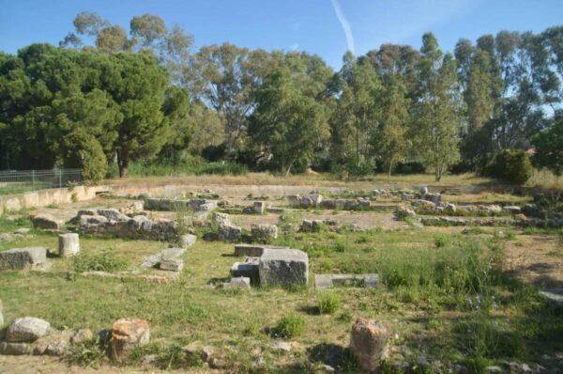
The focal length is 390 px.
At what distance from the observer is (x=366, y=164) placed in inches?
1364

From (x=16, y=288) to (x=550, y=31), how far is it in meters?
51.9

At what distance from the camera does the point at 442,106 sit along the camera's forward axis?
106ft

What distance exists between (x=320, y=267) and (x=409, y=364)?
4.02 meters

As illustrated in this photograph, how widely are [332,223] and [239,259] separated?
16.1ft

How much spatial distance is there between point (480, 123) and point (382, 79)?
16167 millimetres

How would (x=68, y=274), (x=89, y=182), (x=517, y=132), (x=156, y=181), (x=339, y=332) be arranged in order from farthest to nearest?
1. (x=517, y=132)
2. (x=156, y=181)
3. (x=89, y=182)
4. (x=68, y=274)
5. (x=339, y=332)

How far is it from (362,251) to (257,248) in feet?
8.25

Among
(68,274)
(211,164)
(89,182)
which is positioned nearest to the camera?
(68,274)

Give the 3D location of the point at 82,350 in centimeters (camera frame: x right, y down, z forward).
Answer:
(-224, 184, 435)

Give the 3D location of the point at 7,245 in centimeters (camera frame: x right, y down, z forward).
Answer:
(-660, 141, 930)

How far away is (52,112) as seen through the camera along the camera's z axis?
77.2 feet

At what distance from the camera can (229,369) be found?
4.12 meters

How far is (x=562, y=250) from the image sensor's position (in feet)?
30.0

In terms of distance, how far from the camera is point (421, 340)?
459 centimetres

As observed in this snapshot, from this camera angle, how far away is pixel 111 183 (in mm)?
24734

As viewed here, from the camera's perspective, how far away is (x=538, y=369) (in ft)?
13.1

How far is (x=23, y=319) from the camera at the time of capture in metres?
4.64

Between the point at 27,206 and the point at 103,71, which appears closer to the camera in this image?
the point at 27,206

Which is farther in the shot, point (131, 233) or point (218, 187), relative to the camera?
point (218, 187)

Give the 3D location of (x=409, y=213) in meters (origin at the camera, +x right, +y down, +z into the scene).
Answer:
(4.84, 1.01, 14.62)

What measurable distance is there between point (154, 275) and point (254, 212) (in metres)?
9.25
